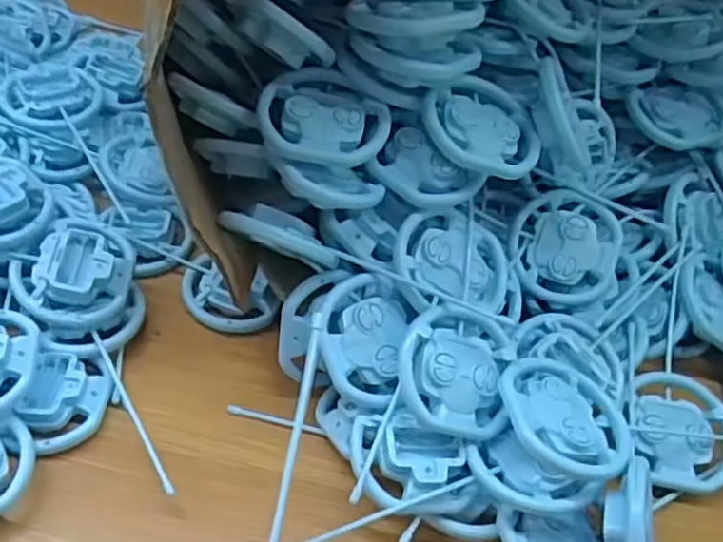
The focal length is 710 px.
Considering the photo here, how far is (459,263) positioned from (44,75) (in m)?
0.503

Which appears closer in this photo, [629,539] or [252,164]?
[629,539]

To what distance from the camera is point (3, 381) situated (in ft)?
1.806

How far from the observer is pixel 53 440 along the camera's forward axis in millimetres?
554

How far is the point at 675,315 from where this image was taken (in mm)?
643

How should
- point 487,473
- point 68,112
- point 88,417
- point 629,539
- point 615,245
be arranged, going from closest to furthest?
point 629,539, point 487,473, point 88,417, point 615,245, point 68,112

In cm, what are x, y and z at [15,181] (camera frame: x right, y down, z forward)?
(-30.5, -7.9, 61.7)

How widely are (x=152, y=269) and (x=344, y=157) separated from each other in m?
0.263

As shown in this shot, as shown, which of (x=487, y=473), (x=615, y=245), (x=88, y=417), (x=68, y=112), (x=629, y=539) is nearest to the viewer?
(x=629, y=539)

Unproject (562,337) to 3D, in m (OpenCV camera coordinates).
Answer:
(0.166, 0.055, 0.589)

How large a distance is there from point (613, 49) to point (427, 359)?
14.76 inches

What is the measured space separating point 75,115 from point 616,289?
579 mm

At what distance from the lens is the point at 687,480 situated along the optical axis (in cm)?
57.5

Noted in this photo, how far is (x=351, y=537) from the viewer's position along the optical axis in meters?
0.540

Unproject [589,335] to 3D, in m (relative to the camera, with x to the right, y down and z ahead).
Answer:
(0.193, 0.054, 0.604)

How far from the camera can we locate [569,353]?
58.6 centimetres

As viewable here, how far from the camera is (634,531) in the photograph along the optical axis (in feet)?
1.503

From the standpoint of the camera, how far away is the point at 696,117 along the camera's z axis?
2.250 feet

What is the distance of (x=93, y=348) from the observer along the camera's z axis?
1.969ft

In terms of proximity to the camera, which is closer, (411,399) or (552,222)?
(411,399)

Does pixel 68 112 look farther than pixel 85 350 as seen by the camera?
Yes

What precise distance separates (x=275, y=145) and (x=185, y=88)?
0.328 ft

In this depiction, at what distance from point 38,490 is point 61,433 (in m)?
0.045
